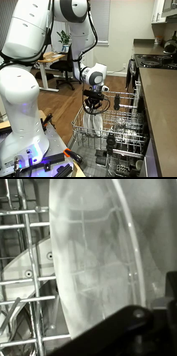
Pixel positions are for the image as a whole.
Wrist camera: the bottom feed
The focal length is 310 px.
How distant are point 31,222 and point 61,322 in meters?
0.117

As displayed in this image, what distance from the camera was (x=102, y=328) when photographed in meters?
0.111

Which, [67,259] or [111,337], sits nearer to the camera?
[111,337]

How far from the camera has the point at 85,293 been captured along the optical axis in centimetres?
27.9

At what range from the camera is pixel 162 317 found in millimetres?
124

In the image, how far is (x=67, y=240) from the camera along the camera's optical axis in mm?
297

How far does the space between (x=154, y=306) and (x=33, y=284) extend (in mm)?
241

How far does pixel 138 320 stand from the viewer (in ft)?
0.377

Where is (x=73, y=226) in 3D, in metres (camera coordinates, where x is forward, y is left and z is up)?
(0.278, 0.012, 0.037)

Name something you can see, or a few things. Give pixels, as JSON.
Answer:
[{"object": "plate", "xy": [151, 192]}]

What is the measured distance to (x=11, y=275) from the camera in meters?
0.359

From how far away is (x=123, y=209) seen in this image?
148 millimetres

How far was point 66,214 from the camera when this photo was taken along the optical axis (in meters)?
0.285

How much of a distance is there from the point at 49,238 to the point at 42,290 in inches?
2.37

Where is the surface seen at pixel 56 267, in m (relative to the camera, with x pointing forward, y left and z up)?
(0.328, 0.032, 0.000)

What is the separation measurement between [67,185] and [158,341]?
0.577ft
